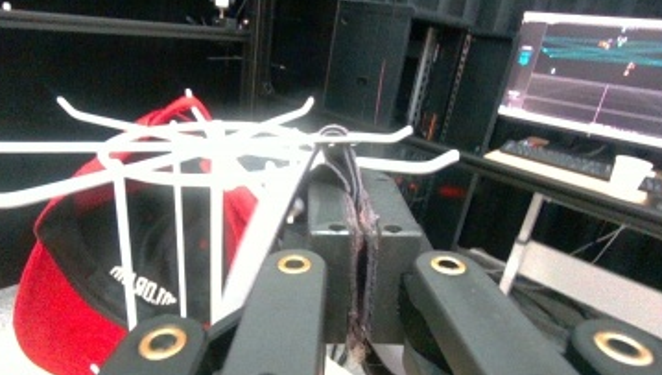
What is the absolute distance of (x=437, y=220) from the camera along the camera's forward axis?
188.0 centimetres

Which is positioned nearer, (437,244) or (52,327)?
(52,327)

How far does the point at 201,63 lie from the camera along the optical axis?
1469 mm

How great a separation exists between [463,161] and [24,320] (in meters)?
0.967

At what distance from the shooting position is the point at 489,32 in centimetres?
173.1

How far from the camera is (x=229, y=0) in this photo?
1.416 m

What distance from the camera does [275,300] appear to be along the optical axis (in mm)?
63

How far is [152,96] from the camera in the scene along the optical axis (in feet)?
4.529

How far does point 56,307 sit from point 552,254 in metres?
1.559

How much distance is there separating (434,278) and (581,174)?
4.384 ft

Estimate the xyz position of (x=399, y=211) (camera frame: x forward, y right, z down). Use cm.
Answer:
(8.9, 1.5, 0.5)

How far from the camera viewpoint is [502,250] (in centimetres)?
207.2

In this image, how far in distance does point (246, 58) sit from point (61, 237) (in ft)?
4.195

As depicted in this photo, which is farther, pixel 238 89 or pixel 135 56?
pixel 238 89

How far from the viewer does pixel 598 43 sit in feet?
4.234

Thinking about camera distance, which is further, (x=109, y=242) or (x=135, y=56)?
(x=135, y=56)

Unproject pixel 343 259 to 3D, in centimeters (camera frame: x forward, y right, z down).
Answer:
(8.2, 0.2, 1.5)
